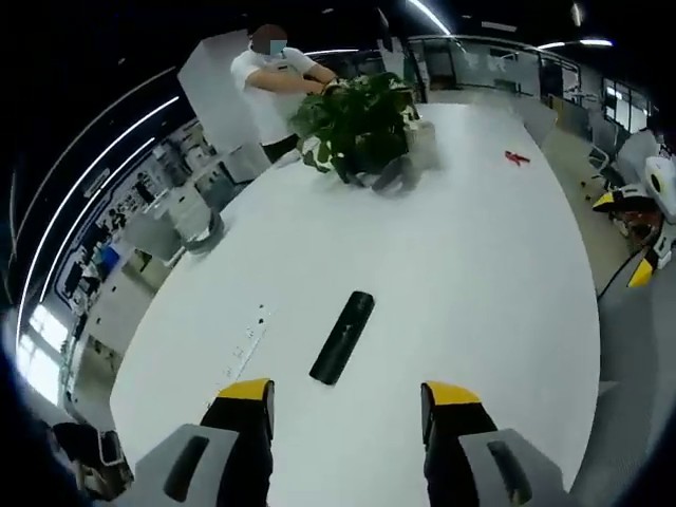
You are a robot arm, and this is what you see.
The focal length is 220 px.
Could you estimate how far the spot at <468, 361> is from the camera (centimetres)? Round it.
25
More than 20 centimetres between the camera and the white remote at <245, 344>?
yes
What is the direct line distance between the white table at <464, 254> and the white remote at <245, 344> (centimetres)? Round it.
42
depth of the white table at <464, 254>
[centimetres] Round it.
35
